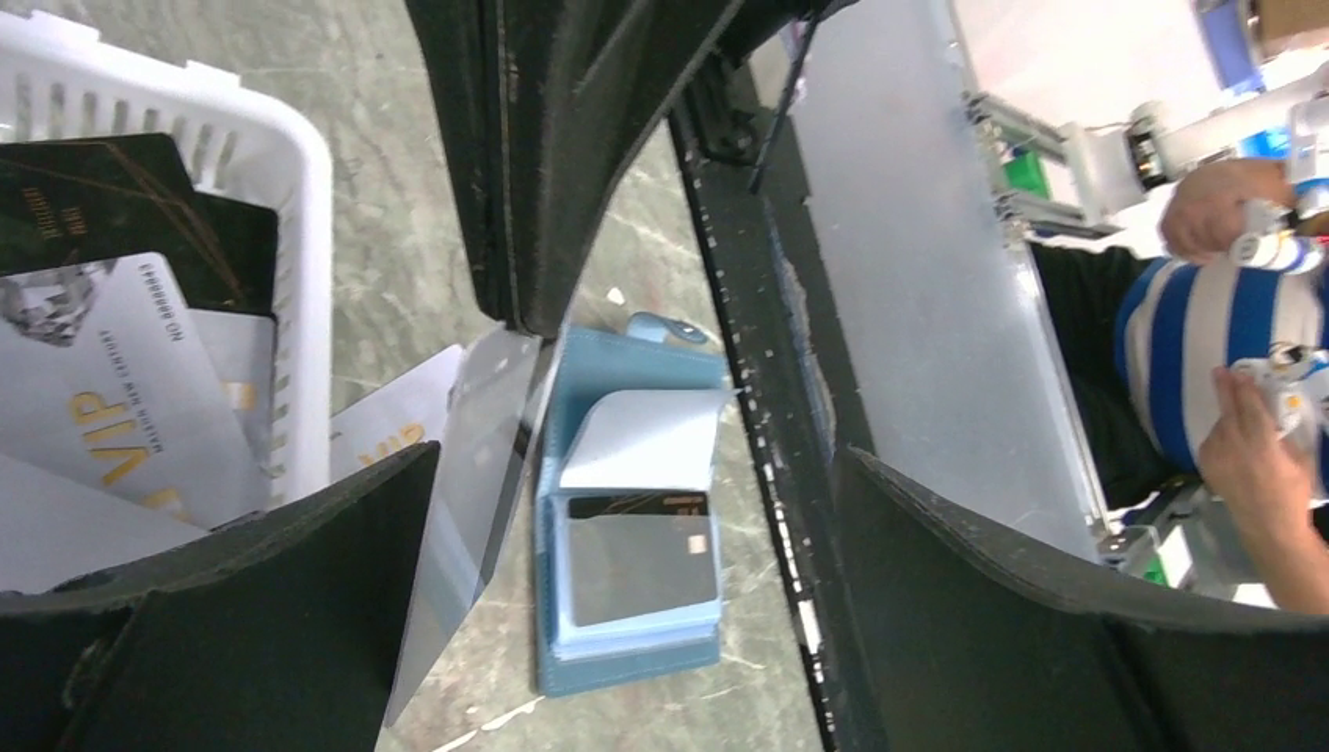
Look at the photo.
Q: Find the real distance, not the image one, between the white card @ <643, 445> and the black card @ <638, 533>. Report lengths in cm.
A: 4.0 centimetres
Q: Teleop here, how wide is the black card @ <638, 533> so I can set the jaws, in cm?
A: 5.3 centimetres
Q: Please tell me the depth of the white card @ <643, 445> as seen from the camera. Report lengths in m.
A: 0.319 metres
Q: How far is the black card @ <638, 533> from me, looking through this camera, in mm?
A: 312 millimetres
